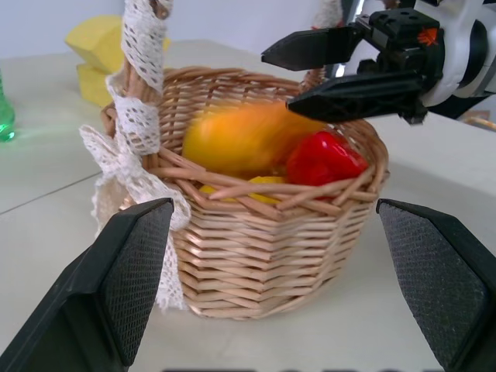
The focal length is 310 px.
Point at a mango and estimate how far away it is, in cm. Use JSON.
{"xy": [247, 139], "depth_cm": 21.2}
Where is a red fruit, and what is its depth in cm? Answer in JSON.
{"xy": [324, 160], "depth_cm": 19.6}
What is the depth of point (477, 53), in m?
0.175
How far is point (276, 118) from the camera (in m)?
0.208
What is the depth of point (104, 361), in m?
0.062
